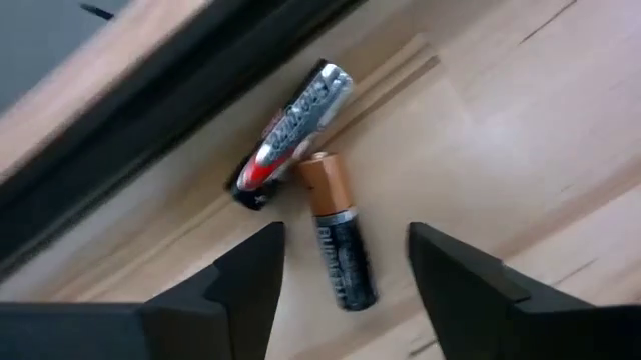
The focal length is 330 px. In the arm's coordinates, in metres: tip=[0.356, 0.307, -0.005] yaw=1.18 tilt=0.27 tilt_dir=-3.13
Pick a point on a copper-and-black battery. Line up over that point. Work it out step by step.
Copper-and-black battery: pixel (336, 240)
Where the gripper would land: (352, 238)
Error right in the picture ≈ -0.005 m
Error up in the picture ≈ 0.003 m
Picture right, in the arm's axes = (cos(yaw), sin(yaw)) = (cos(1.18), sin(1.18)) = (0.381, 0.925)
Picture up, in the arm's axes = (-sin(yaw), cos(yaw)) = (-0.925, 0.381)
Move = error right × picture right + error up × picture up = -0.005 × (0.381, 0.925) + 0.003 × (-0.925, 0.381) = (-0.005, -0.003) m
Target = tip + move = (0.356, 0.307) + (-0.005, -0.003) = (0.351, 0.304) m
Distance to move = √((-0.005)² + (-0.003)²) = 0.006 m
Lined up already (within 0.02 m)? 0.006 < 0.02, so yes
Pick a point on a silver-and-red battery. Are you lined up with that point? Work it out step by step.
Silver-and-red battery: pixel (290, 130)
Where the gripper would land: (352, 238)
Error right in the picture ≈ -0.016 m
Error up in the picture ≈ 0.034 m
Picture right, in the arm's axes = (cos(yaw), sin(yaw)) = (cos(1.18), sin(1.18)) = (0.381, 0.925)
Picture up, in the arm's axes = (-sin(yaw), cos(yaw)) = (-0.925, 0.381)
Move = error right × picture right + error up × picture up = -0.016 × (0.381, 0.925) + 0.034 × (-0.925, 0.381) = (-0.038, -0.002) m
Target = tip + move = (0.356, 0.307) + (-0.038, -0.002) = (0.318, 0.305) m
Distance to move = √((-0.038)² + (-0.002)²) = 0.038 m
Lined up (within 0.02 m)? 0.038 ≥ 0.02, so no
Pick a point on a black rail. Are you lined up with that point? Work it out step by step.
Black rail: pixel (150, 100)
Where the gripper would land: (352, 238)
Error right in the picture ≈ -0.059 m
Error up in the picture ≈ 0.044 m
Picture right, in the arm's axes = (cos(yaw), sin(yaw)) = (cos(1.18), sin(1.18)) = (0.381, 0.925)
Picture up, in the arm's axes = (-sin(yaw), cos(yaw)) = (-0.925, 0.381)
Move = error right × picture right + error up × picture up = -0.059 × (0.381, 0.925) + 0.044 × (-0.925, 0.381) = (-0.063, -0.038) m
Target = tip + move = (0.356, 0.307) + (-0.063, -0.038) = (0.293, 0.269) m
Distance to move = √((-0.063)² + (-0.038)²) = 0.074 m
Lined up (within 0.02 m)? 0.074 ≥ 0.02, so no
